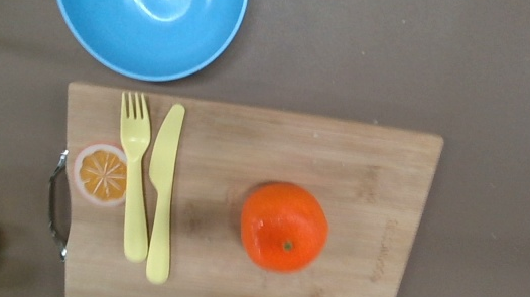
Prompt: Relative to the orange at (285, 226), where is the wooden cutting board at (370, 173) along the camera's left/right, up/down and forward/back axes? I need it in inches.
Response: 3 inches right / 2 inches up / 2 inches forward

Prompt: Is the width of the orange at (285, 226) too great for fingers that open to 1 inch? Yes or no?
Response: yes

